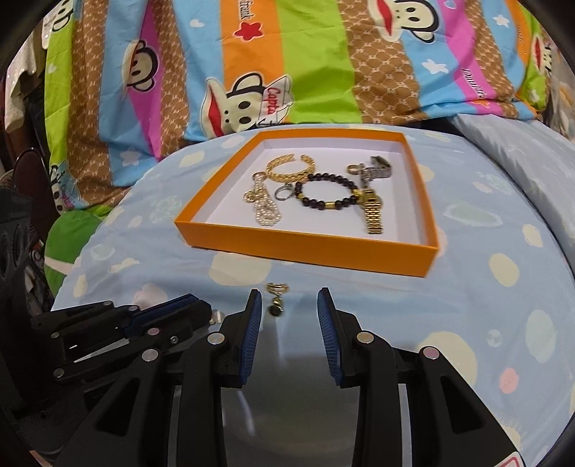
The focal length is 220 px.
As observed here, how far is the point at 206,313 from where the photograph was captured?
13.7cm

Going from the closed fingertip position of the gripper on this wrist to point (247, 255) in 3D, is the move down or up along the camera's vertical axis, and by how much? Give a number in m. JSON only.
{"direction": "up", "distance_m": 0.026}

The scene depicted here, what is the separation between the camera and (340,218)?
0.631 ft

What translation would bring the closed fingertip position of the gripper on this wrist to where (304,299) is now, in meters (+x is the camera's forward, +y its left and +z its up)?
(0.015, -0.009, -0.001)

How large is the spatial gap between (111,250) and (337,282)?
278mm

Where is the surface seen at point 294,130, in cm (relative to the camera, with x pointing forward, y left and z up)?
(29.2, -0.8, 15.9)

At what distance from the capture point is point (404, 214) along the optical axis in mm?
182

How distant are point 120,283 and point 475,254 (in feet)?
1.101

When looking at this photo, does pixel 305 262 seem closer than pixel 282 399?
No

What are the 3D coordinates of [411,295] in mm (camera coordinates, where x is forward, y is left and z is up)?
(129, -82, -35)

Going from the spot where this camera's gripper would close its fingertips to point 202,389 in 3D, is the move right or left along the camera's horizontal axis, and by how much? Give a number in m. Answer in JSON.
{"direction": "left", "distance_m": 0.027}

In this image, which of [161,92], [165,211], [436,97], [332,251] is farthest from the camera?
[161,92]

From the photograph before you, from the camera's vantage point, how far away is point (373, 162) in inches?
9.55

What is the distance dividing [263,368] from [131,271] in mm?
174

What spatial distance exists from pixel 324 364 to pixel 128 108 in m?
0.704

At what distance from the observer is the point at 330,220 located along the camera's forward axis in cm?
19.3

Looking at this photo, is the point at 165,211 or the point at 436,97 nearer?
the point at 165,211

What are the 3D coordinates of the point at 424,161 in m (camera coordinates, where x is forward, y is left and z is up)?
(0.242, -0.181, 0.108)

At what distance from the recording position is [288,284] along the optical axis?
155mm

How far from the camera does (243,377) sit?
67 mm

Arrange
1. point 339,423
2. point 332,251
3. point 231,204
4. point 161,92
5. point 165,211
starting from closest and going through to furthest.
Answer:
point 339,423
point 332,251
point 231,204
point 165,211
point 161,92

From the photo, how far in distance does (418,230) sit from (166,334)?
196mm

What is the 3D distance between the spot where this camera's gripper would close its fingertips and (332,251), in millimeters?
44

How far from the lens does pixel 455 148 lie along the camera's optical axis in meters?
0.263

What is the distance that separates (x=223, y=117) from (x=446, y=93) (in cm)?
49.5

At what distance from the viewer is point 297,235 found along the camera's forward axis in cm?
14.4

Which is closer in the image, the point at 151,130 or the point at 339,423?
the point at 339,423
